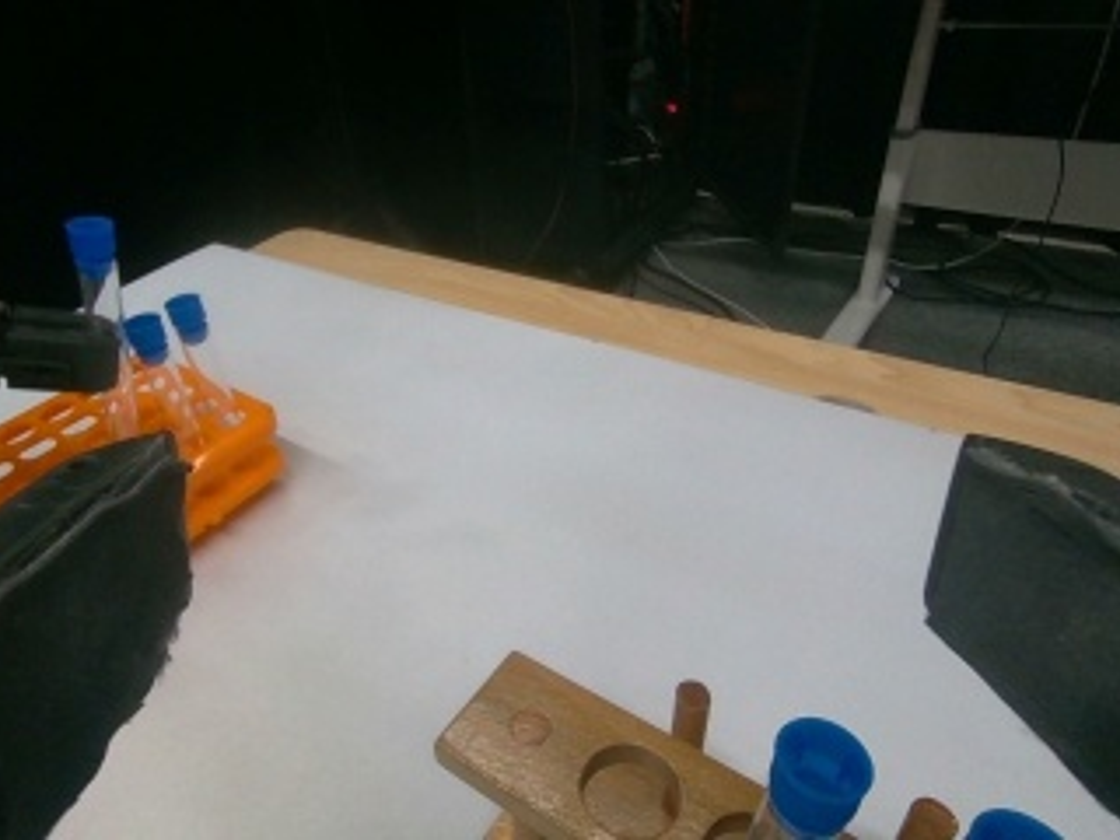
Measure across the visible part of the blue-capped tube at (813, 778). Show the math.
Physical size ≈ 1.7 cm
Edge pixels: (771, 778), (873, 778)
Size in pixels = 873 - 771 = 102 px
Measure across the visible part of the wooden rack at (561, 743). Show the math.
Physical size ≈ 6.4 cm
Edge pixels: (435, 745), (701, 745)
Size in pixels = 701 - 435 = 266 px
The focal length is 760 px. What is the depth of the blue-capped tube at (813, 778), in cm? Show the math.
Depth = focal length × physical size / size in pixels = 760 × 1.7 / 102 = 12.7 cm
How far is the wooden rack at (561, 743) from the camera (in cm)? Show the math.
Depth = focal length × physical size / size in pixels = 760 × 6.4 / 266 = 18.3 cm
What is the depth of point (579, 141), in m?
1.586
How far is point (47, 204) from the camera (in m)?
1.214
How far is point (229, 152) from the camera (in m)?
1.499
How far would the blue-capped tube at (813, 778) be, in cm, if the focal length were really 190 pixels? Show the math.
Depth = focal length × physical size / size in pixels = 190 × 1.7 / 102 = 3.2 cm
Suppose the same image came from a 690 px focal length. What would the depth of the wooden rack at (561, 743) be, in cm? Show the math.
Depth = focal length × physical size / size in pixels = 690 × 6.4 / 266 = 16.6 cm
